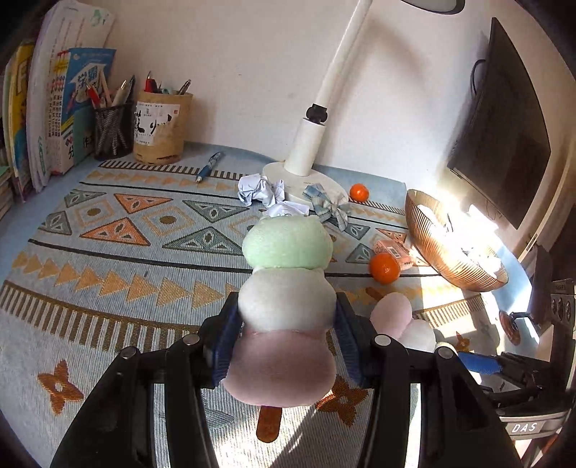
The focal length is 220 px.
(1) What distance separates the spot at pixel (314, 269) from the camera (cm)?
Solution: The spot at pixel (314, 269) sits about 12.6 centimeters away.
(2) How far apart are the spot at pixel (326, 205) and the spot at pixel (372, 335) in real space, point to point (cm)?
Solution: Best guess: 24.3 centimeters.
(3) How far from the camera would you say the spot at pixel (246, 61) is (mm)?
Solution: 301 millimeters or so.
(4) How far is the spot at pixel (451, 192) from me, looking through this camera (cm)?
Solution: 59.8 centimeters from the camera.
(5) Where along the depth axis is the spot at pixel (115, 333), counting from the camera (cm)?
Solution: The camera is 11.0 centimeters from the spot at pixel (115, 333).
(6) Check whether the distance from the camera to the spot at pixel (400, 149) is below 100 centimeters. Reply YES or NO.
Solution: YES
